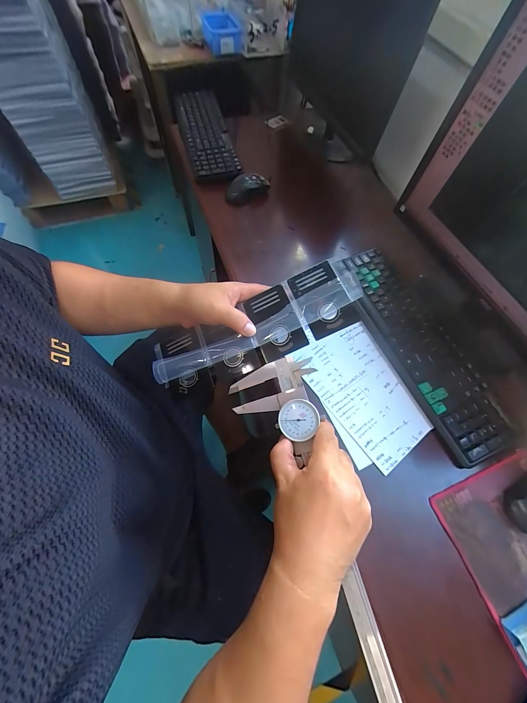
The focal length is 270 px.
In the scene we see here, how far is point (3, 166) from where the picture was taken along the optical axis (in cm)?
111.6

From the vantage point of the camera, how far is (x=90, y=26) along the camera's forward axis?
5.295 ft

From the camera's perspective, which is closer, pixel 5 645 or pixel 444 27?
pixel 5 645

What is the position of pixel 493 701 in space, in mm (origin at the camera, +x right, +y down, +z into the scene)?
(276, 419, 319)

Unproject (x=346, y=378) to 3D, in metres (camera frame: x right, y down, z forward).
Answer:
(0.149, 0.048, 0.475)

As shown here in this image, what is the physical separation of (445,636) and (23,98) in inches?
73.46

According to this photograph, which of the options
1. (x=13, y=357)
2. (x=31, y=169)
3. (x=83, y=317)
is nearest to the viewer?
(x=13, y=357)

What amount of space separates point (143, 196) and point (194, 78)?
868 mm

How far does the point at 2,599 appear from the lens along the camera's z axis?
0.151m

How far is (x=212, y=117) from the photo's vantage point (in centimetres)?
74.3

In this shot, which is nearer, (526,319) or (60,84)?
(526,319)

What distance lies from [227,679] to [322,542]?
11.8 centimetres

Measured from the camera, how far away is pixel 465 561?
374mm

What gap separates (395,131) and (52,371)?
85.0 centimetres

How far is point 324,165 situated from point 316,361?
0.636 metres

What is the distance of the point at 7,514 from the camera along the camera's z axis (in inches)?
6.72

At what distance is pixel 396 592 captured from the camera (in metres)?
0.412

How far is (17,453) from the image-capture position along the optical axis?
19.3 cm

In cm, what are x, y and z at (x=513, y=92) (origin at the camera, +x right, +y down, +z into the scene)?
(33.3, -34.5, 35.4)

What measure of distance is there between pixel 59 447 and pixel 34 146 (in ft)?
5.010

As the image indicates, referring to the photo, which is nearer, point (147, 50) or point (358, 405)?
point (358, 405)

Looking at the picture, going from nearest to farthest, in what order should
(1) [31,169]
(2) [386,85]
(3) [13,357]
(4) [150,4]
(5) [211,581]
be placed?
(3) [13,357] < (5) [211,581] < (2) [386,85] < (4) [150,4] < (1) [31,169]

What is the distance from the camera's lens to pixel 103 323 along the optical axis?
0.364 m
